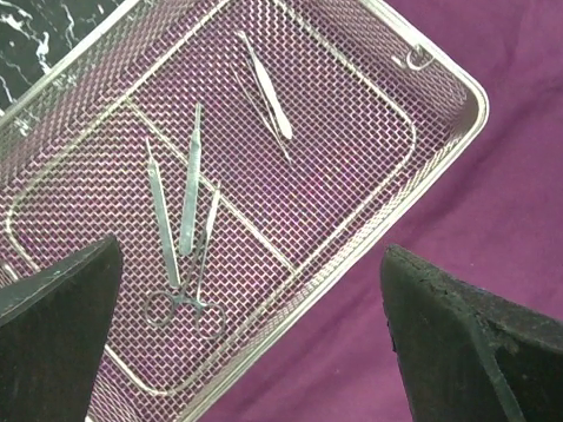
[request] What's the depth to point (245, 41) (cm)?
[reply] Approx. 39.0 centimetres
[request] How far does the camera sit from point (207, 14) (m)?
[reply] Approx. 0.394 metres
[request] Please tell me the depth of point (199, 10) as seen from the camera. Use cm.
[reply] Approx. 39.5 centimetres
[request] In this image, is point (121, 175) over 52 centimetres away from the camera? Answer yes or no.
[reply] No
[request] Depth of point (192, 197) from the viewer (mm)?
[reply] Approx. 375 millimetres
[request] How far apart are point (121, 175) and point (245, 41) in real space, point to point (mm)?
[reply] Approx. 155 millimetres
